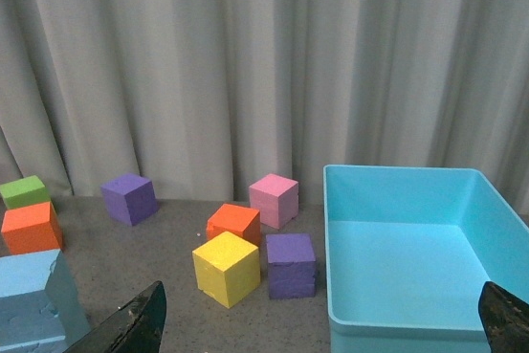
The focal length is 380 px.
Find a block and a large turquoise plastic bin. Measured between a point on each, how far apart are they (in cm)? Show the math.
Block: pixel (227, 263), depth ≈ 44.9 cm
Large turquoise plastic bin: pixel (418, 237), depth ≈ 59.8 cm
Gap in the image plane ≈ 27.9 cm
Depth gap = 59.8 − 44.9 = 14.9 cm
Distance = √(gap in the image plane² + depth gap²) = √(27.9² + 14.9²) = 31.6 cm
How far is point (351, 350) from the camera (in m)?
0.340
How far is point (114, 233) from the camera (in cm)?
62.0
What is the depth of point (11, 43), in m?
0.583
